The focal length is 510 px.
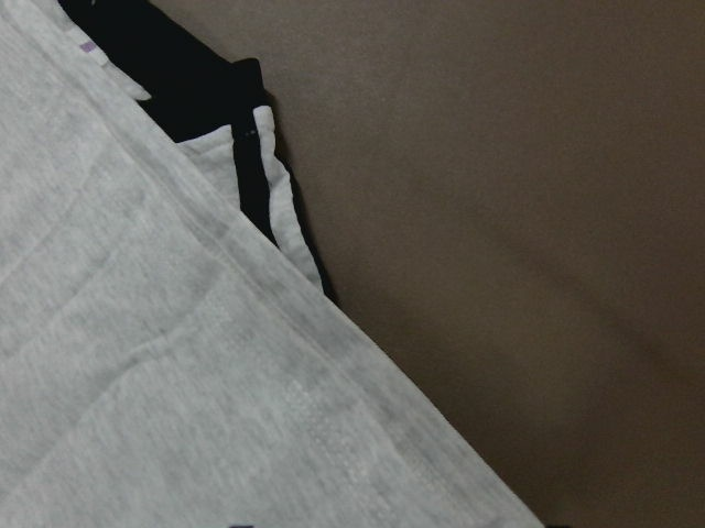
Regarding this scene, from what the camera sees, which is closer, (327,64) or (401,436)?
(401,436)

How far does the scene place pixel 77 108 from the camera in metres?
0.21

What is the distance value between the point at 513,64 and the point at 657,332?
0.10 meters

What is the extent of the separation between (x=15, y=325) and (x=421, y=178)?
0.16 m

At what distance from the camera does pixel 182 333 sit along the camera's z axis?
0.18 meters

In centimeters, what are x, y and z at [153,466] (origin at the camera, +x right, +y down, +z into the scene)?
(-6.9, 7.0, 17.5)

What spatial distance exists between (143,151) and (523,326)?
15.3 centimetres

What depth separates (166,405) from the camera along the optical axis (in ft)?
0.58

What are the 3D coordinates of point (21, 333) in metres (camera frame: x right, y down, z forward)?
(-0.128, 0.027, 0.195)

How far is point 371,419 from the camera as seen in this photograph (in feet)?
0.53

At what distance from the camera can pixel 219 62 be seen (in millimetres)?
200

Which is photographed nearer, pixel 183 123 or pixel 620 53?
pixel 620 53

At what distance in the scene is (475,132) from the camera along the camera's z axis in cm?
17.8

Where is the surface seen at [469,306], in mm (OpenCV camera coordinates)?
(38, 15, 169)

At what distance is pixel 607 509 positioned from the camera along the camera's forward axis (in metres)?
0.15

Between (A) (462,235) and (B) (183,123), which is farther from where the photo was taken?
(B) (183,123)

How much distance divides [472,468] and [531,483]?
0.065ft

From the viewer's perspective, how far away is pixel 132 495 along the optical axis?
0.17 m

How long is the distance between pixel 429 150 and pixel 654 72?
0.08 m

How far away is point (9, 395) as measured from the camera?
19.1cm

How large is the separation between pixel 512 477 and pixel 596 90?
0.13 meters
